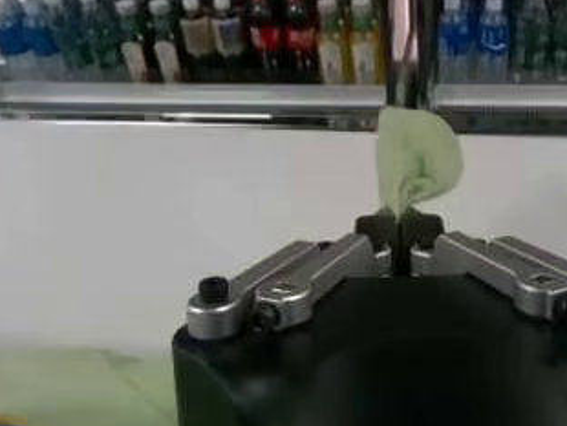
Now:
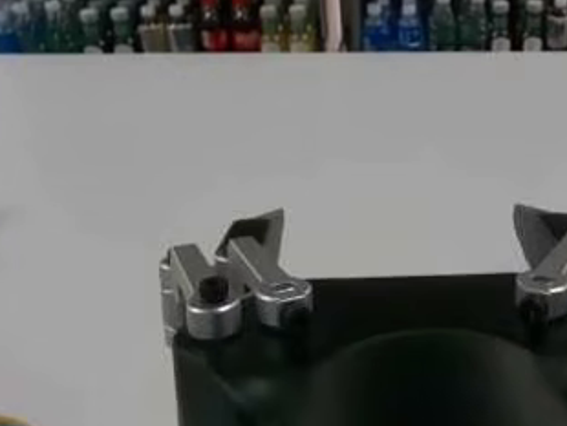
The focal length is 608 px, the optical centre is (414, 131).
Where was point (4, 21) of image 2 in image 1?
[36, 13]
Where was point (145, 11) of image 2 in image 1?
[188, 3]
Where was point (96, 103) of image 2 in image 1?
[52, 231]
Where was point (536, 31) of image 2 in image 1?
out of view
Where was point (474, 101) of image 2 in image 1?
out of view
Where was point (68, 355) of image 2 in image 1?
out of view
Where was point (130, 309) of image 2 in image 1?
out of view
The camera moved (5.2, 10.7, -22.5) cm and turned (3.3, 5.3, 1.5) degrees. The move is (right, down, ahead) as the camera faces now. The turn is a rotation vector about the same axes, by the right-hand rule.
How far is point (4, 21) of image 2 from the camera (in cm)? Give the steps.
Match in image 1: (36, 13)
Lens distortion: small
With the camera's turn undone = (36, 13) rotated by (-3.3, -5.3, -1.5) degrees = (-46, 54)
Disparity in x = -46 - 4 = -50 px
Pixels from centre = -46 - 414 = -460 px
Depth = (focal length * move right - pixels from centre * move ahead) / disparity = (608 * 5.2 - (-460) * (-22.5)) / (-50) = (3161.6 - 10350) / (-50) = -7188.4 / (-50) = 143.8 cm
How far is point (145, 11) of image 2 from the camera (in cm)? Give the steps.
Match in image 1: (188, 3)
Lens distortion: small
With the camera's turn undone = (188, 3) rotated by (-3.3, -5.3, -1.5) degrees = (121, 42)
Disparity in y = 42 - 11 = 31 px
Pixels from centre = 42 - 131 = -89 px
Depth = (focal length * move down - pixels from centre * move ahead) / disparity = (608 * 10.7 - (-89) * (-22.5)) / 31 = (6505.6 - 2002.5) / 31 = 4503.1 / 31 = 145.3 cm
